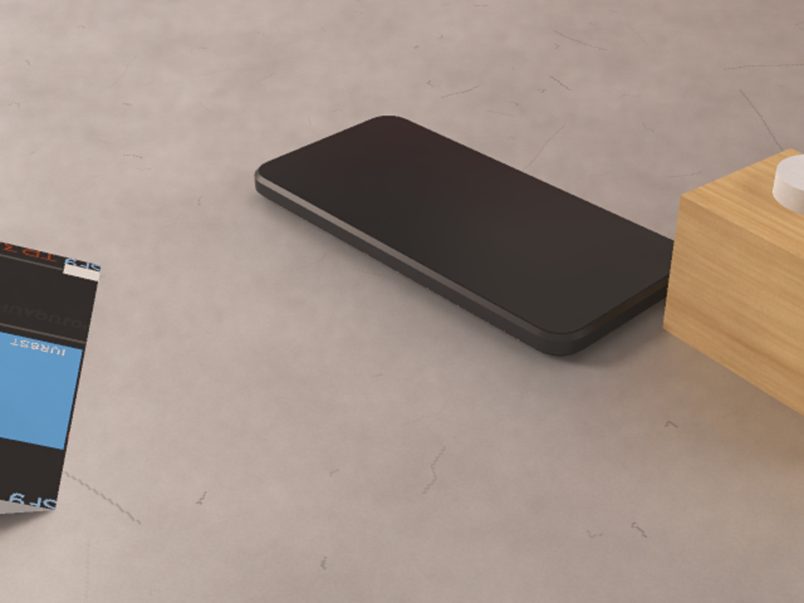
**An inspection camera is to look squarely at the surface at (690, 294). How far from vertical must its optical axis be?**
90°

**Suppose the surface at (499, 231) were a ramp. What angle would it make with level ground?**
0°

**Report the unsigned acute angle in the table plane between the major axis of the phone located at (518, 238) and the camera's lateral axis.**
46°

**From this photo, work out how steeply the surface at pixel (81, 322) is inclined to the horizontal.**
20°

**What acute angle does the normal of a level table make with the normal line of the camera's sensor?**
56°

